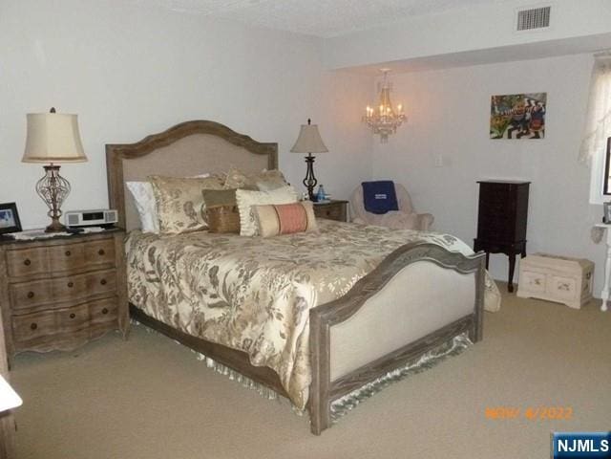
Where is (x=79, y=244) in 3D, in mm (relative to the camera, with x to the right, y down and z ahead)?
(-1507, 99, 3434)

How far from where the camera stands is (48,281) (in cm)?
333

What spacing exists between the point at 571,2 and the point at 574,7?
41mm

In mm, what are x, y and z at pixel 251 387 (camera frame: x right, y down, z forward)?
(-316, 926, 3014)

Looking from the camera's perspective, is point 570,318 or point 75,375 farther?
point 570,318

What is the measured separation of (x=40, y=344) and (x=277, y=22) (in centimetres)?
335

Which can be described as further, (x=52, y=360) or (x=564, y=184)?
(x=564, y=184)

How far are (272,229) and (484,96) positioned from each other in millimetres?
2931

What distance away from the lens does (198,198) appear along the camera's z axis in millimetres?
3941

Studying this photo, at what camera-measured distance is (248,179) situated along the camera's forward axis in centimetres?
425

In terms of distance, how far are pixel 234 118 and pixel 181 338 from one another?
2.29 metres

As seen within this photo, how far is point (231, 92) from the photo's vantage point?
4.79 metres

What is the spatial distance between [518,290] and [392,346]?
2384 mm

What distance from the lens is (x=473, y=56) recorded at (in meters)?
4.73

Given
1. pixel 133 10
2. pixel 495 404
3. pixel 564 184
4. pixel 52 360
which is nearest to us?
pixel 495 404

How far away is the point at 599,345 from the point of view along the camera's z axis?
3615 millimetres

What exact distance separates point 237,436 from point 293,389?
1.18 ft

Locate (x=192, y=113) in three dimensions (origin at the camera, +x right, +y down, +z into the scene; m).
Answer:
(-1.00, -1.02, 4.54)

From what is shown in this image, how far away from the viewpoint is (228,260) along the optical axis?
303 cm

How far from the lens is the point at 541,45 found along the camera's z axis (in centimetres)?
416

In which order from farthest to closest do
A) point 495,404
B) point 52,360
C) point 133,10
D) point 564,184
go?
point 564,184 → point 133,10 → point 52,360 → point 495,404

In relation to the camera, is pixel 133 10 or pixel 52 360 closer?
pixel 52 360

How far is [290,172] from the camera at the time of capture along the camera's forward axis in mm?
5406
